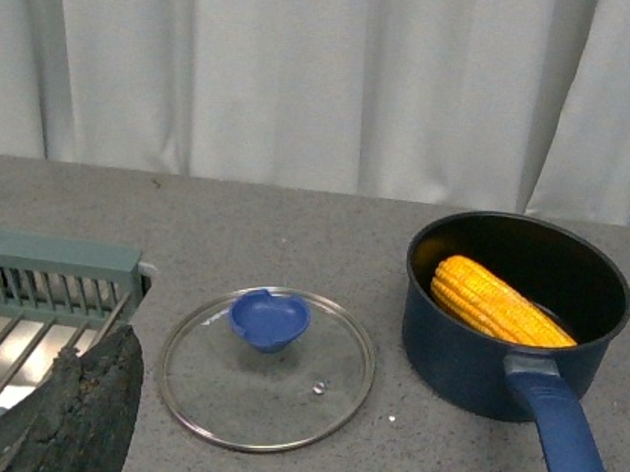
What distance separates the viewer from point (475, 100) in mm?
623

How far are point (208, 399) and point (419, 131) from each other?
378 millimetres

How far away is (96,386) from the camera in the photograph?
8.2 cm

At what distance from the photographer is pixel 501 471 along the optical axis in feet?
1.338

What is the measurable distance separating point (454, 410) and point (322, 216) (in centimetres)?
28.7

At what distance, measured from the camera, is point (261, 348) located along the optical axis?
43.5 cm

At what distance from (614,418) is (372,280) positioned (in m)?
0.237

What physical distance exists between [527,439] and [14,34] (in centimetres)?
66.1

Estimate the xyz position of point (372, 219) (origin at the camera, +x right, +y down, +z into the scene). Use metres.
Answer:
(0.064, -0.019, 0.675)

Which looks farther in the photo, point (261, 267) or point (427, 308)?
point (261, 267)

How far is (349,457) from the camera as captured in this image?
414 mm

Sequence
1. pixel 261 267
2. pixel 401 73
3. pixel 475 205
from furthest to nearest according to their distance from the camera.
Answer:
pixel 475 205 > pixel 401 73 > pixel 261 267

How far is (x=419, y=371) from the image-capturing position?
1.556ft

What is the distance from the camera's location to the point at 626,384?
0.481 m

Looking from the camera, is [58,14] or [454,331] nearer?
[454,331]

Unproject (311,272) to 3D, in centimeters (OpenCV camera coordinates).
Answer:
(-0.3, 3.5, 59.0)

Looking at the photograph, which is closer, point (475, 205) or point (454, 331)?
point (454, 331)

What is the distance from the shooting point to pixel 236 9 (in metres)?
0.622

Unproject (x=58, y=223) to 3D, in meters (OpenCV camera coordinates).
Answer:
(-0.272, -0.013, 0.650)

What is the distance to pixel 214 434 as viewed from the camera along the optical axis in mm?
422

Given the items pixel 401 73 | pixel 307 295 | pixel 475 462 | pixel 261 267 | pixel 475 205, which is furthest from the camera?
pixel 475 205

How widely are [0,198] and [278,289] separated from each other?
355mm

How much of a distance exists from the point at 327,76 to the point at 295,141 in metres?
0.086
